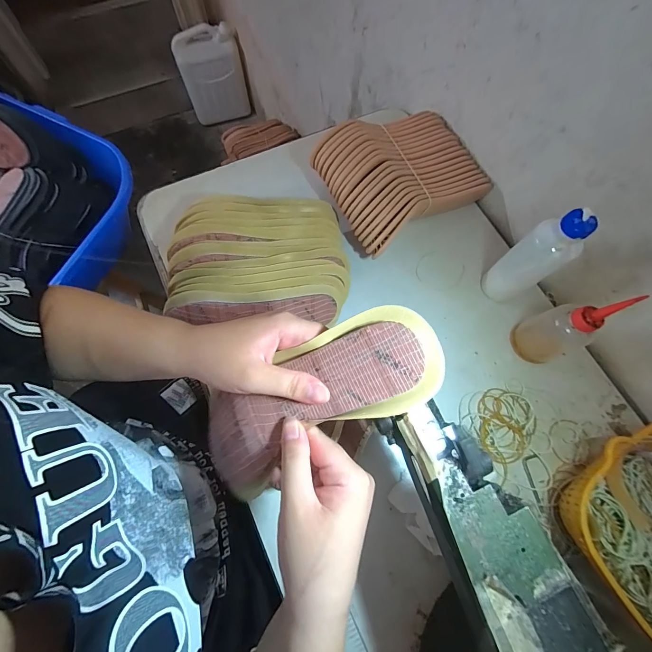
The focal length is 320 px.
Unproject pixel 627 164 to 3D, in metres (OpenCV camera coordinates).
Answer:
(0.321, -0.172, 0.346)

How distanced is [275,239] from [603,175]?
39.7cm

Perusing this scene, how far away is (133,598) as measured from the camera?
0.202m

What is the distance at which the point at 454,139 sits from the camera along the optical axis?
530 mm

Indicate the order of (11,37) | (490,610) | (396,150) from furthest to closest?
(11,37) → (396,150) → (490,610)

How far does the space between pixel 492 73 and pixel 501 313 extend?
32.8cm

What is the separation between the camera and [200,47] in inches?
52.55

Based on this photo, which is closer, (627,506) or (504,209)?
(627,506)

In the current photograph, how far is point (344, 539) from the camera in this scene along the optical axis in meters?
0.207

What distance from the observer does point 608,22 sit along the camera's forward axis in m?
0.308

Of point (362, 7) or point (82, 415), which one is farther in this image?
point (362, 7)

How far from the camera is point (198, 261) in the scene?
436mm

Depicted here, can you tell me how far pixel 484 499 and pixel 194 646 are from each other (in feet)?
0.741

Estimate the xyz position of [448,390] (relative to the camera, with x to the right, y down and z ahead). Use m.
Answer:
(0.172, 0.090, 0.455)

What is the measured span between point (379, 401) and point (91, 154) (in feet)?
2.411

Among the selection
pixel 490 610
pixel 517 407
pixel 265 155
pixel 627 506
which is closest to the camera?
pixel 490 610

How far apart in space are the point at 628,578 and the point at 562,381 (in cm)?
22.2

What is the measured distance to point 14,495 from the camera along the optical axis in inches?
7.31

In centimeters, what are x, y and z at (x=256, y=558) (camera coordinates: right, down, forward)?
(-9.5, 31.4, 43.9)

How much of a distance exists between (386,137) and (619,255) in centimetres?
35.5

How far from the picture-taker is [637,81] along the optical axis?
1.014 ft

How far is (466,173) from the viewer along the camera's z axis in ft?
1.686

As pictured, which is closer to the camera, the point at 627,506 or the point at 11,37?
the point at 627,506
